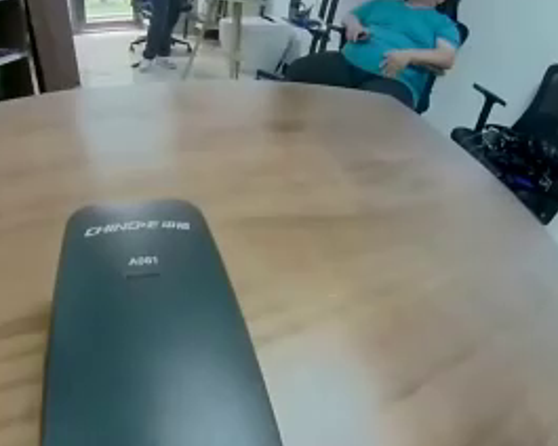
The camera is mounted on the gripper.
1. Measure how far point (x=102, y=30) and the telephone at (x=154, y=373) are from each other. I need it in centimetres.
Roughly 454.1 centimetres
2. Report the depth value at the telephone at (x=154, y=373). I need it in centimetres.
Roughly 7.4 centimetres
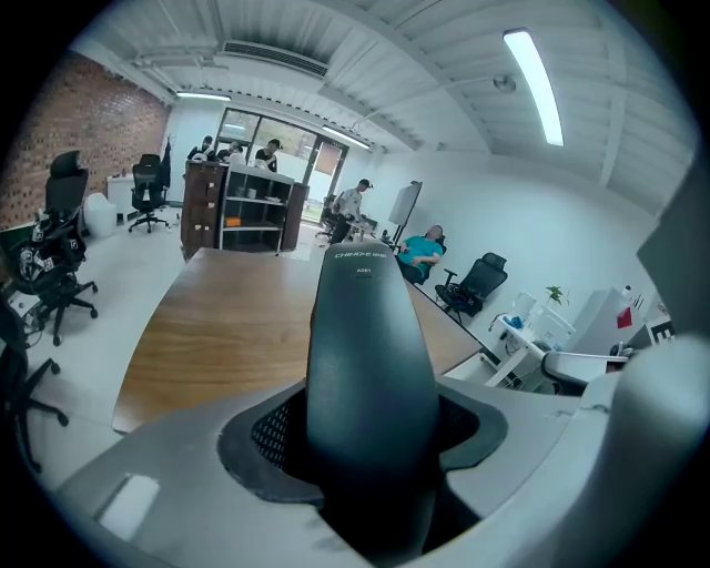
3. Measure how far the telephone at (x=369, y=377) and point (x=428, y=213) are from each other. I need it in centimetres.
Roughly 315.4 centimetres
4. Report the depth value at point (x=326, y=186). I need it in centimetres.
Roughly 402.3 centimetres
